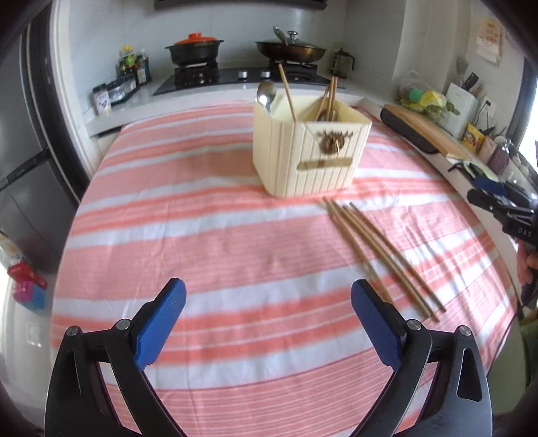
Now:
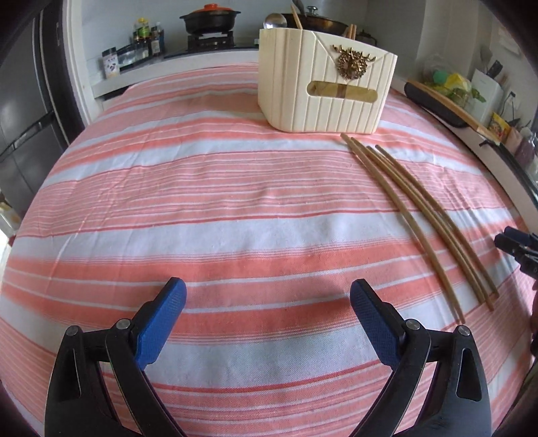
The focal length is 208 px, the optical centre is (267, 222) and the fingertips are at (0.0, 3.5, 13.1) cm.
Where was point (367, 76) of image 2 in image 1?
[345, 148]
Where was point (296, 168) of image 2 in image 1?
[291, 238]
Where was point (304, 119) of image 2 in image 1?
[294, 188]
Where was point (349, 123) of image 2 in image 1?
[329, 184]
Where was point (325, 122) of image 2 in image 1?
[310, 186]
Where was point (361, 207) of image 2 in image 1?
[336, 264]
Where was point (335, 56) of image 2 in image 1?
[319, 140]
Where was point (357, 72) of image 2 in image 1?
[337, 148]
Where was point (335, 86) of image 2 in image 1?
[319, 161]
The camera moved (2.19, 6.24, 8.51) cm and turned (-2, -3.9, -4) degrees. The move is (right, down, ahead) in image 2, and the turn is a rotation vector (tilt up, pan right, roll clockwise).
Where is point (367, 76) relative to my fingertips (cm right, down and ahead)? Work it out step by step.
In image 1: (345, 148)
Lens distortion: too large to triangulate
Depth by eye ≈ 17.5 cm
Right of the camera ≈ 11.6 cm
Down from the camera ≈ -16.9 cm
Offset = (right, down, depth) − fingertips = (11.6, -16.9, 17.5) − (0.0, 3.5, 13.1) = (11.6, -20.4, 4.4) cm
Would the fingertips close on that exact spot? no
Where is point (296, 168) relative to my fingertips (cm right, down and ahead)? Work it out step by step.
In image 1: (291, 238)
Lens distortion: small
Corrected for the turn = (291, 238) rotated by (2, 3.9, 4) degrees = (304, 233)
Parallax in y = 233 − 168 = 65 px
Pixels from centre = 233 − 222 = 11 px
Depth = (focal length × move down − pixels from centre × move ahead) ÷ parallax = (208 × 6.24 − 11 × 8.51) ÷ 65 = (1297.92 − 93.61) ÷ 65 = 1204.31 ÷ 65 = 18.5 cm
Right of the camera = (x − centre x) × depth ÷ focal length = (296 − 267) × 18.5 ÷ 208 = 2.6 cm
Down from the camera = (y − centre y) × depth ÷ focal length = (168 − 222) × 18.5 ÷ 208 = -4.8 cm
Offset = (right, down, depth) − fingertips = (2.6, -4.8, 18.5) − (0.0, 3.5, 13.1) = (2.6, -8.3, 5.4) cm
Would the fingertips close on that exact spot? no
